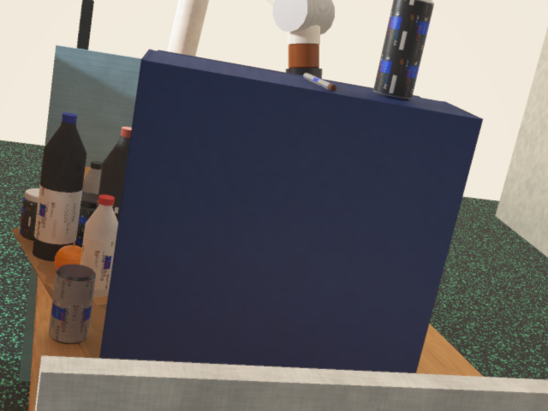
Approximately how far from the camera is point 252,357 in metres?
1.035

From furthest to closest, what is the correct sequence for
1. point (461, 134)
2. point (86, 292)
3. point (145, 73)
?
point (86, 292), point (461, 134), point (145, 73)

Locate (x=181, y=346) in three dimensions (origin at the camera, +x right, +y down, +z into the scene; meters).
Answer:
(-0.124, 0.190, 1.020)

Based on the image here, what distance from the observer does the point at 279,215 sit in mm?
982

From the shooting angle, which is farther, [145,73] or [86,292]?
[86,292]

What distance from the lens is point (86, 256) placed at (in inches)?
57.10

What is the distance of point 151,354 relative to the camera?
101.9 cm

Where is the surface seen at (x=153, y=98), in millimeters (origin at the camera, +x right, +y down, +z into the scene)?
(-147, -131, 925)

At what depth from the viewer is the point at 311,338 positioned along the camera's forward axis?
103.5 centimetres

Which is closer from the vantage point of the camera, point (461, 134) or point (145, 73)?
point (145, 73)

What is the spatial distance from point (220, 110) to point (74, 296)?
0.481 meters

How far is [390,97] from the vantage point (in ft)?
3.316

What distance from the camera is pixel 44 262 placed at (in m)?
1.586

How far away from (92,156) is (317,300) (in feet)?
5.096

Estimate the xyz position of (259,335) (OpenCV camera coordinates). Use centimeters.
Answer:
(-2.0, 17.6, 102.6)

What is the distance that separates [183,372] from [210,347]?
1.831 ft

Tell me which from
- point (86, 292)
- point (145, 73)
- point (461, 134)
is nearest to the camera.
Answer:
point (145, 73)

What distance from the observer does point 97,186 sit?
1770 mm

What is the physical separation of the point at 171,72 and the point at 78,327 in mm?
540

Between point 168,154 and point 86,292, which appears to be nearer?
point 168,154

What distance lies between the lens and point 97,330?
4.373 feet

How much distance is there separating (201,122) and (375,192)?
0.794ft

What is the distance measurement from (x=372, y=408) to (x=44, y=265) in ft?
3.901
